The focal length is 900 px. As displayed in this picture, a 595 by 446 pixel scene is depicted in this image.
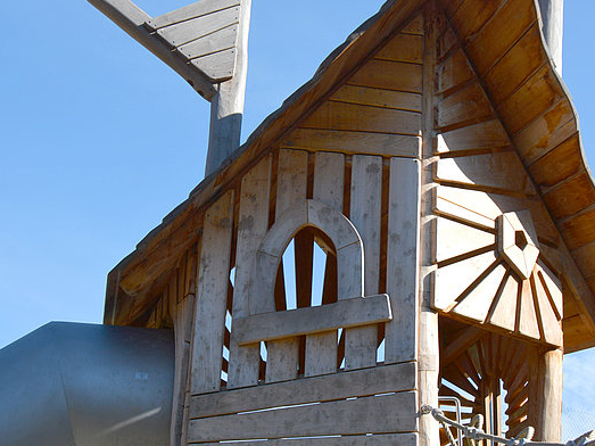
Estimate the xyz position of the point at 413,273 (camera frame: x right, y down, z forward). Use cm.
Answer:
(81, 35, 627)

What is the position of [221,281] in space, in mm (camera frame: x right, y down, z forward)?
(-588, 452, 6970)

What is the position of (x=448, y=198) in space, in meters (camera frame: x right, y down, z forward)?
(1.12, -0.18, 6.69)

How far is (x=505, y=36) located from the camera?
688 centimetres

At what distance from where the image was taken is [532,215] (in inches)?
293

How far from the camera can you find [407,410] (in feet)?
19.0

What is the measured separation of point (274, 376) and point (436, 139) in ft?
7.05

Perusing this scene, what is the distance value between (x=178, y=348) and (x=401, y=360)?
6.91 feet

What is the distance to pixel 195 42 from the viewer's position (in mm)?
9038

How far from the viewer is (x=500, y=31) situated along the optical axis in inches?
271

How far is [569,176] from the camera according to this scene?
286 inches

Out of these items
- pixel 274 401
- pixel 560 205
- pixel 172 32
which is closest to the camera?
pixel 274 401

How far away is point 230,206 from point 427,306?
1.86m

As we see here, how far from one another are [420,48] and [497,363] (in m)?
3.67

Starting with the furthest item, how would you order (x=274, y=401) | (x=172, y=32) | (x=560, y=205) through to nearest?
(x=172, y=32)
(x=560, y=205)
(x=274, y=401)

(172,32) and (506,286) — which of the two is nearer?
(506,286)

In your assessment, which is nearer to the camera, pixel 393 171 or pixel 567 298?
pixel 393 171

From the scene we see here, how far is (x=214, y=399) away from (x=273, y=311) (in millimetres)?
773

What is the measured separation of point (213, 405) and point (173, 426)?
0.52 m

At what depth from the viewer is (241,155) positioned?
6608 mm

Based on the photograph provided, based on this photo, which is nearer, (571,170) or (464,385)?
(571,170)

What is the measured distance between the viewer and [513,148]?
291 inches

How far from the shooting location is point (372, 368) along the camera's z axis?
19.8 feet
